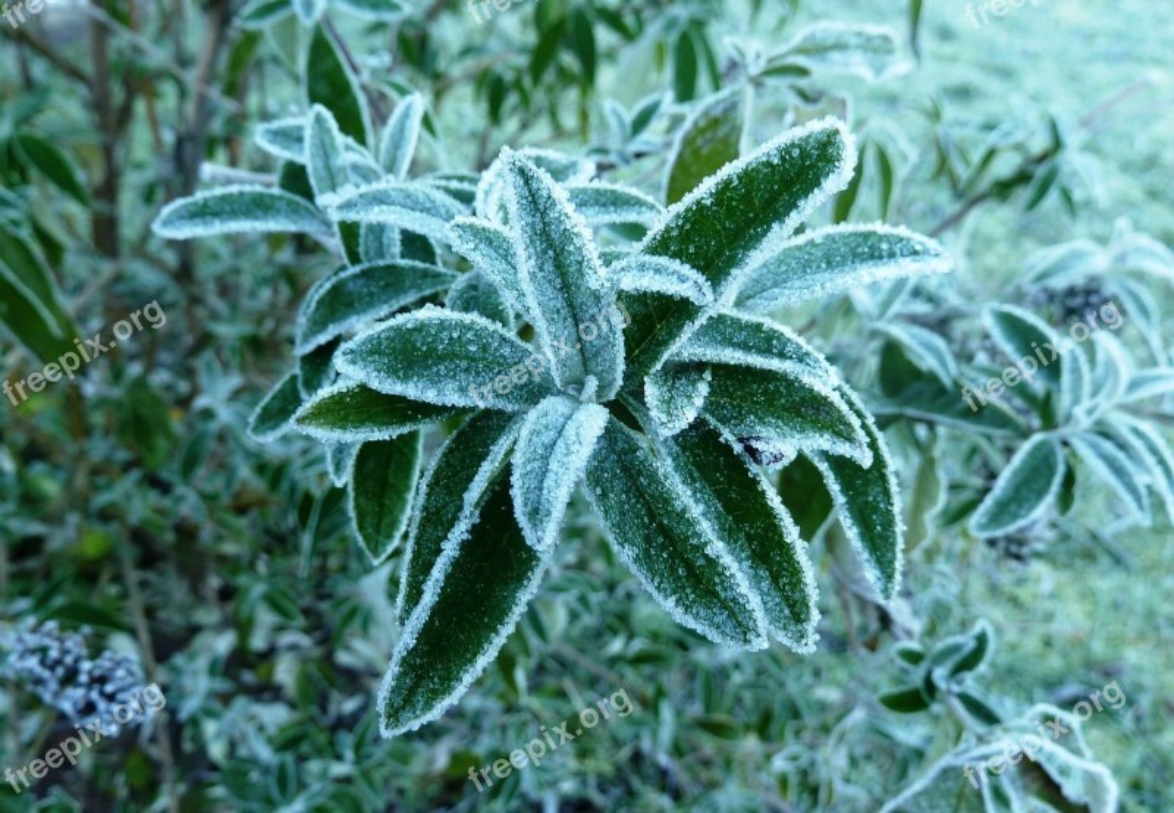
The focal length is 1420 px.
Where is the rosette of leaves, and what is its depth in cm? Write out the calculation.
Pixel: (620, 416)
Edges: (404, 548), (928, 244)
Size in pixels = √((928 − 404)² + (548 − 244)²) = 606 px
Real size ≈ 13.0 cm
Distance = focal length × real size / size in pixels = 1420 × 13.0 / 606 = 30.5 cm
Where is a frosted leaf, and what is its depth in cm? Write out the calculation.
Pixel: (460, 617)
Edges: (392, 734), (515, 523)
Size in pixels = √((515 − 392)² + (734 − 523)²) = 244 px
Real size ≈ 5.2 cm
Distance = focal length × real size / size in pixels = 1420 × 5.2 / 244 = 30.3 cm
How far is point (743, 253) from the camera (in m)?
0.30
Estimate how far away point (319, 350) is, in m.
0.37
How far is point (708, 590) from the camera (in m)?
0.29
